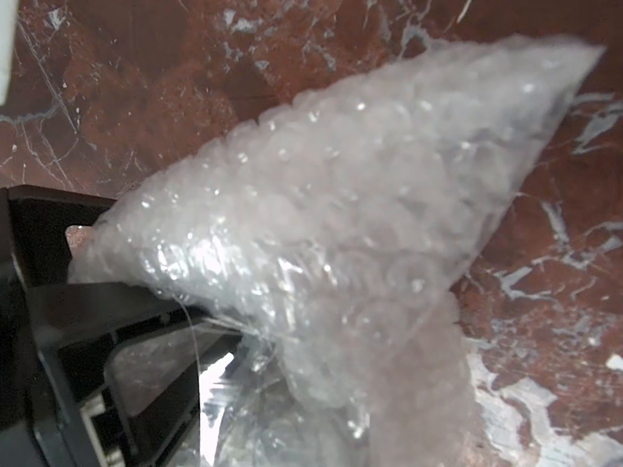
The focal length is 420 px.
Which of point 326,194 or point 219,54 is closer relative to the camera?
point 326,194

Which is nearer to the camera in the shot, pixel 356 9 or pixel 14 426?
pixel 14 426

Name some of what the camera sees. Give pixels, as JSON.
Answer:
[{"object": "bubble wrap", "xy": [362, 233]}]

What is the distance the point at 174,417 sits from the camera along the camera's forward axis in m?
0.12

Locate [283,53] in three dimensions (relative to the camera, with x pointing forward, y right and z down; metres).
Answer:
(0.179, -0.013, -0.070)

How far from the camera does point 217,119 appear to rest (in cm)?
19.2

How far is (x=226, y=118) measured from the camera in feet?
0.63

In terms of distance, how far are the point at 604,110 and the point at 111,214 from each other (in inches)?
6.04

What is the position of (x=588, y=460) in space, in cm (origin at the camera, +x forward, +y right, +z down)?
(16.9, 9.6, 7.5)

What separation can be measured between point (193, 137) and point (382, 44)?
3.55 inches

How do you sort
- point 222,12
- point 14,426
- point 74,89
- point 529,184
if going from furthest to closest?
1. point 74,89
2. point 222,12
3. point 529,184
4. point 14,426

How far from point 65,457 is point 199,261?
0.177ft

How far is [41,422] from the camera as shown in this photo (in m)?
0.09

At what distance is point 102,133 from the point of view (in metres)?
0.21

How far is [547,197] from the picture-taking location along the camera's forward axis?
0.16 metres

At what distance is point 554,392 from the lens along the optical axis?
169 millimetres

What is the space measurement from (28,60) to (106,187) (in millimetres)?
87

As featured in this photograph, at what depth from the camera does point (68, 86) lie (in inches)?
8.49
